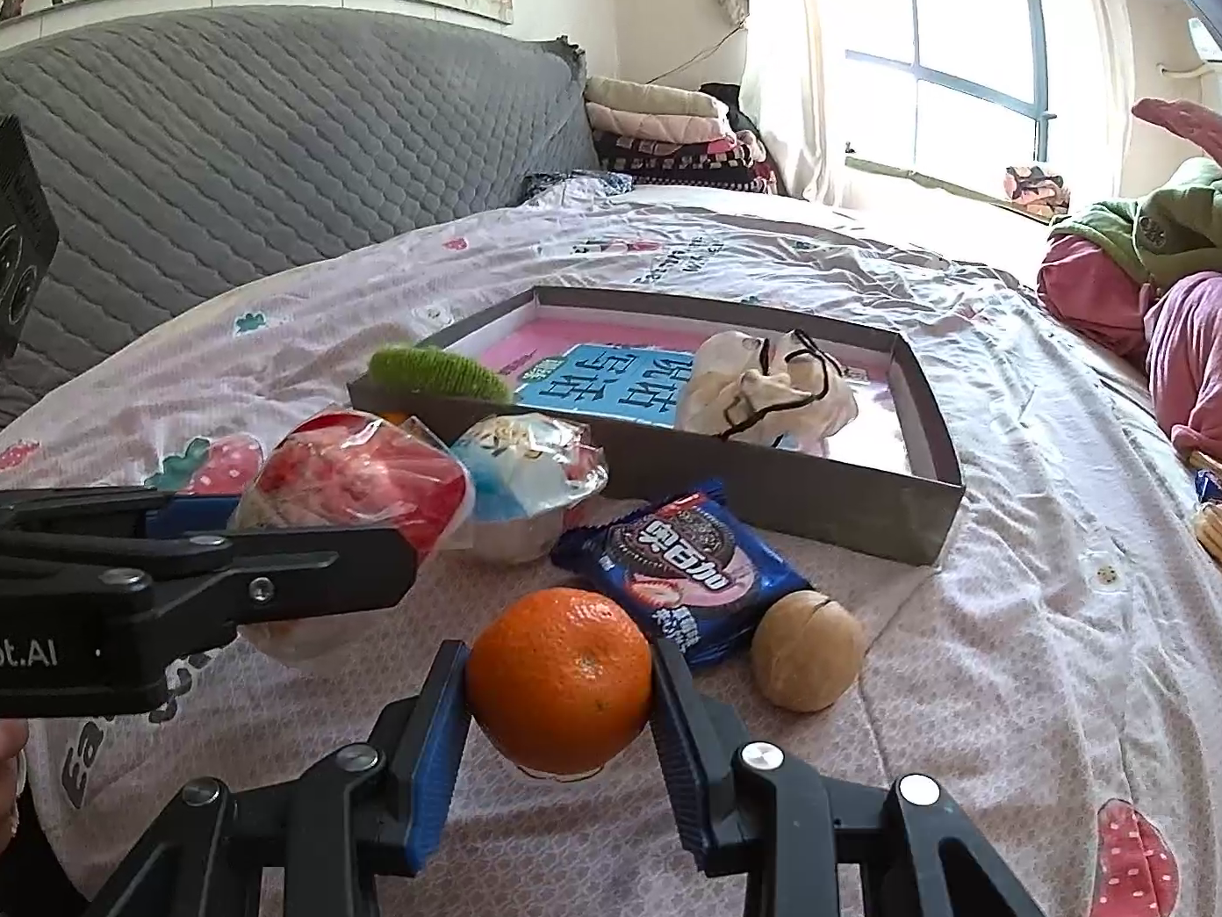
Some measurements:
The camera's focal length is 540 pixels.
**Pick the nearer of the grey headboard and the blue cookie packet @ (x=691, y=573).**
The blue cookie packet

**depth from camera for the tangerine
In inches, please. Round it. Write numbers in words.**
Four inches

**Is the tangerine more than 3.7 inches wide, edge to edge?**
No

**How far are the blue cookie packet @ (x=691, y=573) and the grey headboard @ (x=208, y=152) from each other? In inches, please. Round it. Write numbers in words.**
Thirty-five inches

